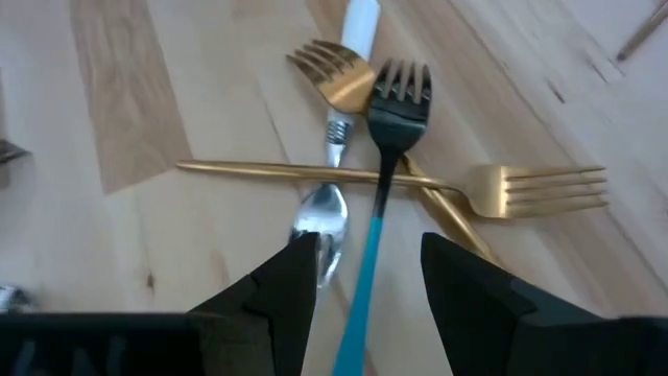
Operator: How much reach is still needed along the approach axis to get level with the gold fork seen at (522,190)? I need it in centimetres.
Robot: 4.8 centimetres along the approach axis.
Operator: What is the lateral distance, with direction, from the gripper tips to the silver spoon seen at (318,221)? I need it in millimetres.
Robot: Something like 20 millimetres to the left.
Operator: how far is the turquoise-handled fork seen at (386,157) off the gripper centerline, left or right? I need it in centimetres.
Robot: Something like 1.1 centimetres to the right.
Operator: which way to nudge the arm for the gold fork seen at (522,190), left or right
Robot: Right, judging by the image.
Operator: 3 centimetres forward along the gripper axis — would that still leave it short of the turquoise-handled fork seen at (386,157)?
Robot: Yes.
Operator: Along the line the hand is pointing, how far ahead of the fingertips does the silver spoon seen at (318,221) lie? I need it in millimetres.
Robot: I'd say 42 millimetres.
